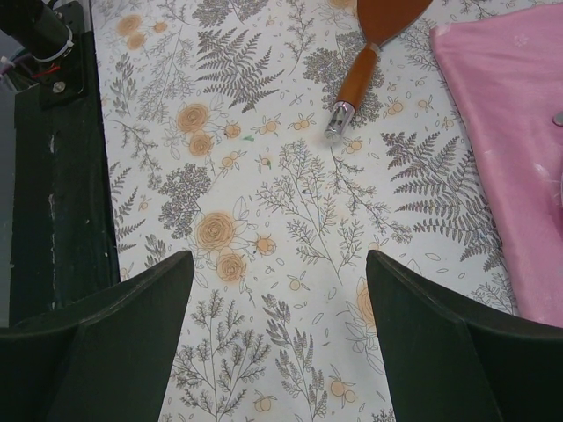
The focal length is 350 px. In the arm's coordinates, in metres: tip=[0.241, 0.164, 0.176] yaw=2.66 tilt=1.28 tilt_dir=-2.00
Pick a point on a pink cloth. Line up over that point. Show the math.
Pink cloth: pixel (501, 61)
Where the gripper would land: (317, 309)
Error right in the picture ≈ 0.192 m
Error up in the picture ≈ 0.227 m
Picture right, in the arm's axes = (cos(yaw), sin(yaw)) = (cos(2.66), sin(2.66)) = (-0.886, 0.463)
Picture up, in the arm's axes = (-sin(yaw), cos(yaw)) = (-0.463, -0.886)
Move = error right × picture right + error up × picture up = 0.192 × (-0.886, 0.463) + 0.227 × (-0.463, -0.886) = (-0.275, -0.112) m
Goal = tip + move = (0.241, 0.164) + (-0.275, -0.112) = (-0.034, 0.052) m
Distance to move = √((-0.275)² + (-0.112)²) = 0.297 m
Already lined up (within 0.02 m)? 0.297 ≥ 0.02, so no
